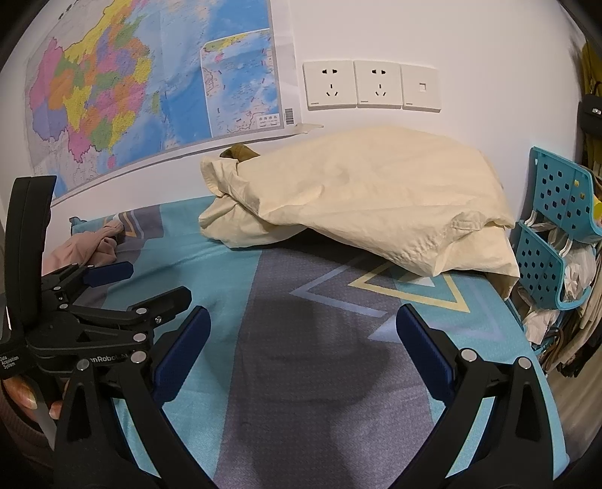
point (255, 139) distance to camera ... 383 mm
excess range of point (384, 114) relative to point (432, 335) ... 260 mm
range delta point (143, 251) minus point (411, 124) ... 66 mm
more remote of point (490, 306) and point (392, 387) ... point (490, 306)
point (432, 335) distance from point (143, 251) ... 508 mm
